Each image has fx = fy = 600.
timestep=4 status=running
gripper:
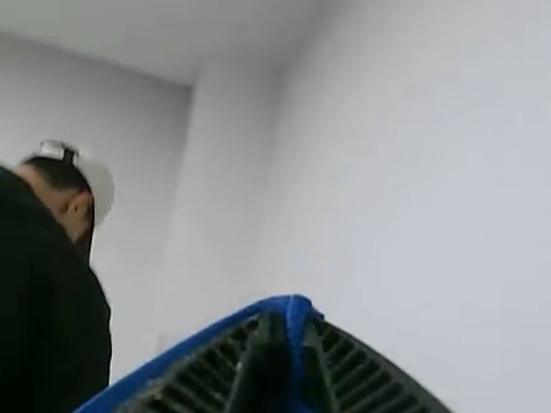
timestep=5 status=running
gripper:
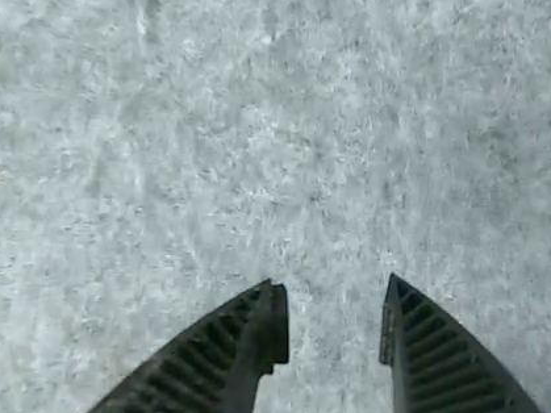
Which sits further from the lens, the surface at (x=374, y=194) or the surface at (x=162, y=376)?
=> the surface at (x=374, y=194)
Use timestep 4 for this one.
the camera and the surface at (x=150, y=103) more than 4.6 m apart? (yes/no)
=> no
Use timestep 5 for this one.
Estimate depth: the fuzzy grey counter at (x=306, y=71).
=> around 0.190 m
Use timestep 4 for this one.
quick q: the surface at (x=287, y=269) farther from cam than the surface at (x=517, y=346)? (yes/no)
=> yes
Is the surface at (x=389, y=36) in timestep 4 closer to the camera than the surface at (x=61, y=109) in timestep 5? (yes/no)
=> no
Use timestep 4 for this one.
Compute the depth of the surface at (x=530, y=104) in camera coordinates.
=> around 0.592 m
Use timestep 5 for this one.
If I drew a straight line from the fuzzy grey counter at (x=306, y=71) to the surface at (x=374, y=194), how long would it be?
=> around 0.044 m
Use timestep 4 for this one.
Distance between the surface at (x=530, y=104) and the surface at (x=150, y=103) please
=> around 1.462 m
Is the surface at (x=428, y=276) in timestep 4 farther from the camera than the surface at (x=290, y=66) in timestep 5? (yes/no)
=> yes
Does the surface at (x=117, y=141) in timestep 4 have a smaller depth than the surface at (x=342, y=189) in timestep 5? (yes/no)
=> no
